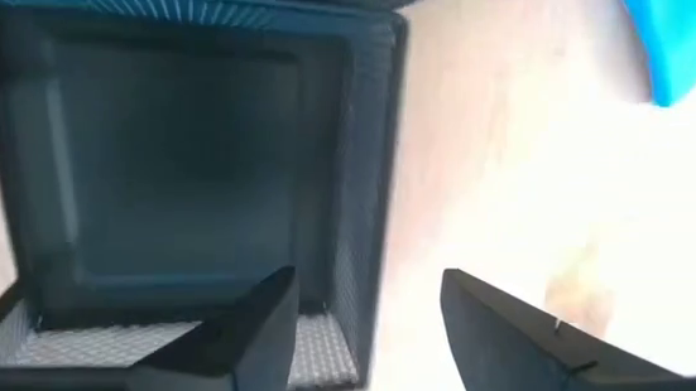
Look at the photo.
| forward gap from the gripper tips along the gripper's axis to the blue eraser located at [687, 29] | 8.5 cm |
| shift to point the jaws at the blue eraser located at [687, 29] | Right: 13.1 cm, up: 7.3 cm |
